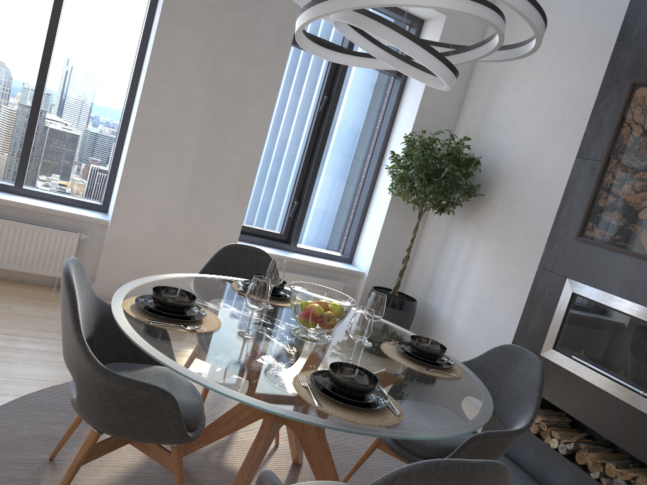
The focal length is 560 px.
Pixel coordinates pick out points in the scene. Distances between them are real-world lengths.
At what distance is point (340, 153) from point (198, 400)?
3575mm

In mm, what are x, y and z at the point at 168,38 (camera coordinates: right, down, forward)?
(-1121, -1473, 4050)

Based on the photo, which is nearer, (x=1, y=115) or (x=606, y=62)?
(x=606, y=62)

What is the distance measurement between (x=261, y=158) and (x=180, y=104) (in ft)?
3.34

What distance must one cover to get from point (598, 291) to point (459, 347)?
1567 mm

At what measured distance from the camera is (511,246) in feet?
14.2

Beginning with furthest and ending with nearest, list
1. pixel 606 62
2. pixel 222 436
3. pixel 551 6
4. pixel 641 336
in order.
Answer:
pixel 551 6 > pixel 606 62 > pixel 641 336 > pixel 222 436

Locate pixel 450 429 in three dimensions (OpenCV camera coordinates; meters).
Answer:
(0.39, 0.58, 1.72)

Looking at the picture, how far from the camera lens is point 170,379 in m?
2.17

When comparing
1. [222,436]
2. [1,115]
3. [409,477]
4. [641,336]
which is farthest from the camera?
[1,115]

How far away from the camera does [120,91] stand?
443cm

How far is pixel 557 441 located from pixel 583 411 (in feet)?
0.85

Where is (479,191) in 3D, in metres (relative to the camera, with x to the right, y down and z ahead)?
(1.32, -0.43, 4.77)

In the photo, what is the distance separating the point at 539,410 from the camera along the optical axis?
3522 mm

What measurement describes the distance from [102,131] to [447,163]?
8.98 feet

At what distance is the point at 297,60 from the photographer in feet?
16.2

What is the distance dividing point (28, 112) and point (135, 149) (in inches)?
34.7

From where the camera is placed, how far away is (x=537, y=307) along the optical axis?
3.59 metres

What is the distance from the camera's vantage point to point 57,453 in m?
2.25

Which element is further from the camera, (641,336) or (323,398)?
(641,336)

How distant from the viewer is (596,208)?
3.33 metres

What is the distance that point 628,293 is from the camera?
121 inches
